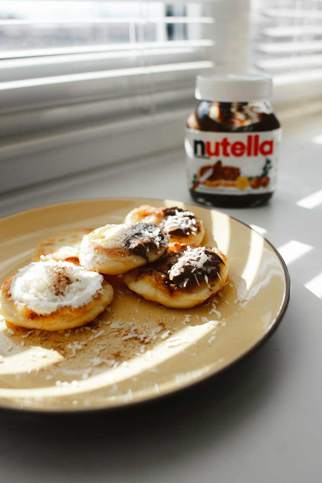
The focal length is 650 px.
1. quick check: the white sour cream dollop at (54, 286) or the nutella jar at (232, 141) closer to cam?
white sour cream dollop
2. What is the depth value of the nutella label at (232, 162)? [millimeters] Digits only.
542
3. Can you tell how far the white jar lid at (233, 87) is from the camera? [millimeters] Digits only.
523
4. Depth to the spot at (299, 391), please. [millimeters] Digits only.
381
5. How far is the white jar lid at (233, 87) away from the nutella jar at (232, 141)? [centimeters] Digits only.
4.4
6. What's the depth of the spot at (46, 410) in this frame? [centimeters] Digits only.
34.4
